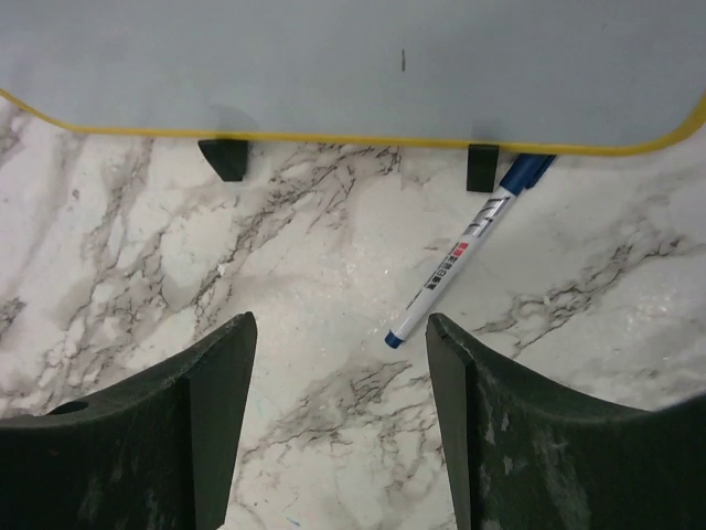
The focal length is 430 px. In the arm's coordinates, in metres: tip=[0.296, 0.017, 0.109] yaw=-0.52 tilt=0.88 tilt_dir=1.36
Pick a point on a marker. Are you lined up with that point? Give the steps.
Marker: pixel (527, 168)
Spot straight below the gripper: (407, 295)
Offset right in the picture ≈ 0.062 m
Offset up in the picture ≈ 0.062 m
Picture right, in the arm's axes = (cos(yaw), sin(yaw)) = (cos(-0.52), sin(-0.52)) = (0.868, -0.497)
Picture up, in the arm's axes = (-sin(yaw), cos(yaw)) = (0.497, 0.868)
Move = offset right * picture right + offset up * picture up = 0.062 * (0.868, -0.497) + 0.062 * (0.497, 0.868) = (0.085, 0.023) m
New position = tip + move = (0.296, 0.017) + (0.085, 0.023) = (0.381, 0.040) m
Distance to move = sqrt(0.085^2 + 0.023^2) = 0.088 m
Lined up (within 0.02 m)? 0.088 >= 0.02, so no
